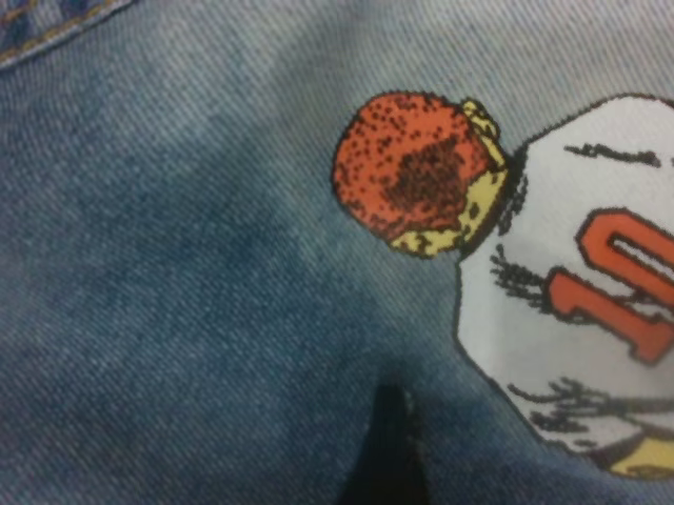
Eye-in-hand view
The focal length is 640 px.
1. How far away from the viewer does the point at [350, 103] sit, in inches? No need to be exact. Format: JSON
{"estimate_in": 4}
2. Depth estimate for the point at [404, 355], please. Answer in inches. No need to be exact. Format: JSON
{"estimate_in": 4}
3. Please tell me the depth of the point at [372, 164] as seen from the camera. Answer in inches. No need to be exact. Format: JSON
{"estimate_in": 4}
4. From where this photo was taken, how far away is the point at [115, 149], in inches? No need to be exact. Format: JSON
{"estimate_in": 4}
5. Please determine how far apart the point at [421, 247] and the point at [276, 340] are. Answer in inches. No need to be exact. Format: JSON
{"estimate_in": 1}
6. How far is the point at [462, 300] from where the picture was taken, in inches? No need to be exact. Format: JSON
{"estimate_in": 4}
